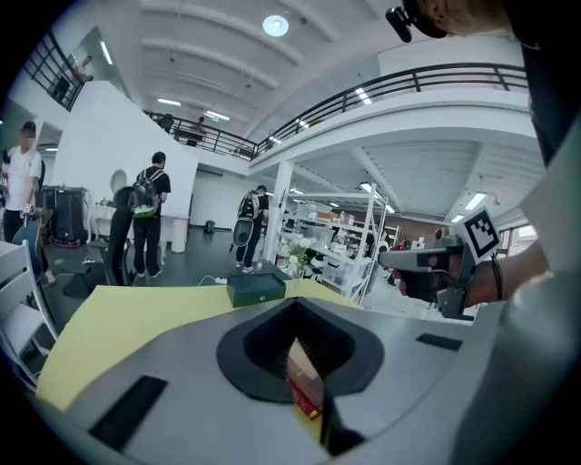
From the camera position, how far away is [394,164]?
230.9 centimetres

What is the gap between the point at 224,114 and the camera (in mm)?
5575

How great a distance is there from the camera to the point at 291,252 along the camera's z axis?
2.141 ft

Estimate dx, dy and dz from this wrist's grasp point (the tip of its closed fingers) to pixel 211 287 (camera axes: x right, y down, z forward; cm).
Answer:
(-39.4, 22.3, 46.7)

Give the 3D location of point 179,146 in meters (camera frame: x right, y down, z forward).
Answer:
(-2.506, -1.854, 2.247)

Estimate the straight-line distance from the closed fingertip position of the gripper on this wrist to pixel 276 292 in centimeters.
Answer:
53.9

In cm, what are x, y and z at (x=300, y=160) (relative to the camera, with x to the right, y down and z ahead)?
(16.9, -151.8, 278.9)

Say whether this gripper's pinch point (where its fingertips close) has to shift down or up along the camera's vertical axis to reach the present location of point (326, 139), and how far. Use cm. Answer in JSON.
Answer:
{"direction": "up", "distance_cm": 155.1}

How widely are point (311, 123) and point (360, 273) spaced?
10.900 feet

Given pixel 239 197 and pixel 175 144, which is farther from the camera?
pixel 239 197

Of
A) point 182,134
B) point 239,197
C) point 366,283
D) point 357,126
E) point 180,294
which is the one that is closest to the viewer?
point 180,294

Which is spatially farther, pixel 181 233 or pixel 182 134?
pixel 182 134

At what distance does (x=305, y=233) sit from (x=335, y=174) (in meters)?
2.512

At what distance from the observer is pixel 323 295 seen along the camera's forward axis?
0.730 meters

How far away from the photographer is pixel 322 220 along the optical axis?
2032mm

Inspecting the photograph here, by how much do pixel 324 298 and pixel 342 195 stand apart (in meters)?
1.507

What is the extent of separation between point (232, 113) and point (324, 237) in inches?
317.47

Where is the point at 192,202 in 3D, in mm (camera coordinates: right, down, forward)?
(-3859, -1088, 4600)

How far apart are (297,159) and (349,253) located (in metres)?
2.189

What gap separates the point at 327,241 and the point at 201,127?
571.3cm

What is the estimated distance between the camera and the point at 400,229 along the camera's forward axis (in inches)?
205.26

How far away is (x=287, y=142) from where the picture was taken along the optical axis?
2.721m

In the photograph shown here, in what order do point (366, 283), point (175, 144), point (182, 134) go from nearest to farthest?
1. point (366, 283)
2. point (175, 144)
3. point (182, 134)

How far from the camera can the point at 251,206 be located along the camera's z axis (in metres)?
2.168

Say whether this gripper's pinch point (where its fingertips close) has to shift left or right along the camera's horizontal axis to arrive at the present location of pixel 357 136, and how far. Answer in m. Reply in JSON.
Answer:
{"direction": "right", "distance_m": 0.883}

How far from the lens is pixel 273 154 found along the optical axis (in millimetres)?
3323

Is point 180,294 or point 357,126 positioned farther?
point 357,126
